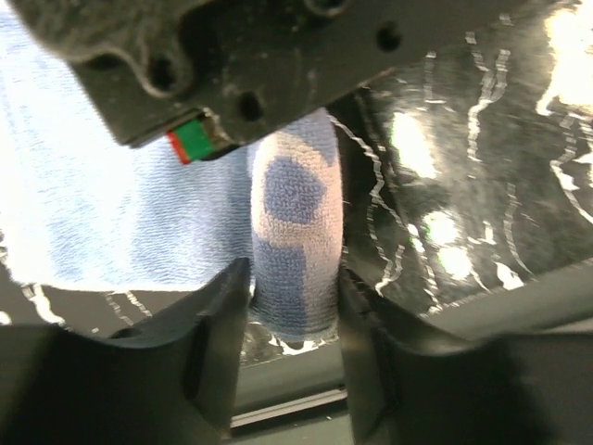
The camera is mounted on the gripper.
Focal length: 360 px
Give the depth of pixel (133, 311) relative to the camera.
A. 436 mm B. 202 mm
B

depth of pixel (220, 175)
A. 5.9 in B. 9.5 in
A

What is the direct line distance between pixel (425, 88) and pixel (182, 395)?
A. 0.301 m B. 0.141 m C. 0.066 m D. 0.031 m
B

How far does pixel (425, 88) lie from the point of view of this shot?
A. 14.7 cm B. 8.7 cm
A

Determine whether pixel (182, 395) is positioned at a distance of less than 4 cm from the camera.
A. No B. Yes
A

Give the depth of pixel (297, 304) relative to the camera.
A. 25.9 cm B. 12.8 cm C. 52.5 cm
B

